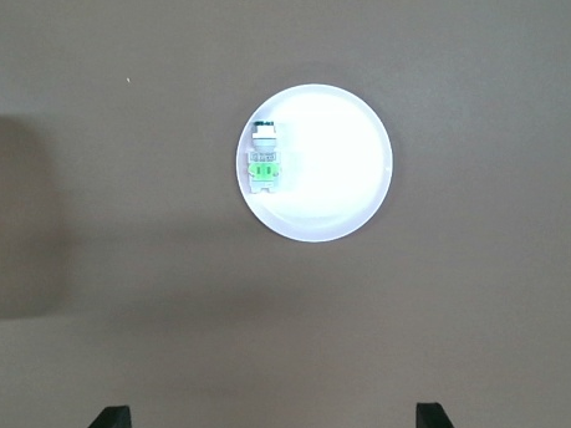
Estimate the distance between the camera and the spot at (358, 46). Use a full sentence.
From the viewpoint of this photo, the spot at (358, 46) is 56.8 centimetres away.
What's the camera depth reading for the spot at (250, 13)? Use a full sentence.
The spot at (250, 13) lies at roughly 57.2 centimetres from the camera.
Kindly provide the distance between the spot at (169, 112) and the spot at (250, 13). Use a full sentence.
The spot at (169, 112) and the spot at (250, 13) sit about 15.0 centimetres from each other.
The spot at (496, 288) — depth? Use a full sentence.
The z-distance from the camera to the spot at (496, 288) is 59.1 centimetres.
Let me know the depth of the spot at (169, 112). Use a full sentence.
The picture puts the spot at (169, 112) at a depth of 59.1 centimetres.
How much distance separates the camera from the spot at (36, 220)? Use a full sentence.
From where the picture was taken, the spot at (36, 220) is about 61.7 centimetres away.
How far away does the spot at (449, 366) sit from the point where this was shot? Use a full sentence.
The camera sees the spot at (449, 366) at a depth of 60.6 centimetres.
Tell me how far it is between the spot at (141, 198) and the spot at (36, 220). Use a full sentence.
The straight-line distance between the spot at (141, 198) and the spot at (36, 220) is 13.8 centimetres.
